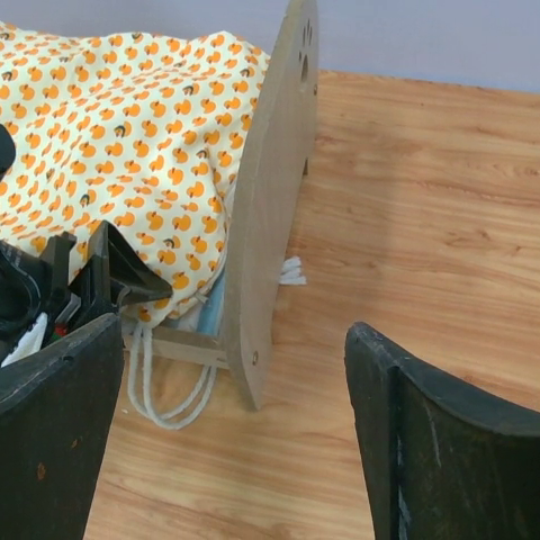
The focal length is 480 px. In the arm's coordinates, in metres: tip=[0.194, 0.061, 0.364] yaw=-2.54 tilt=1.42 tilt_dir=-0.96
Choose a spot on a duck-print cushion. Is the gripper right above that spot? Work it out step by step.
Duck-print cushion: at (122, 107)
Going straight down, the gripper lands at: (275, 483)
Offset right in the image ≈ -0.132 m
Offset up in the image ≈ 0.309 m
Image right, in the arm's axes = (cos(yaw), sin(yaw)) = (cos(-2.54), sin(-2.54)) = (-0.824, -0.566)
Image up, in the arm's axes = (-sin(yaw), cos(yaw)) = (0.566, -0.824)
Move = offset right × image right + offset up × image up = -0.132 × (-0.824, -0.566) + 0.309 × (0.566, -0.824) = (0.284, -0.180) m
Goal = tip + move = (0.194, 0.061) + (0.284, -0.180) = (0.478, -0.119) m
Distance to move = √(0.284² + (-0.180)²) = 0.336 m
Lined up (within 0.02 m)? 0.336 ≥ 0.02, so no
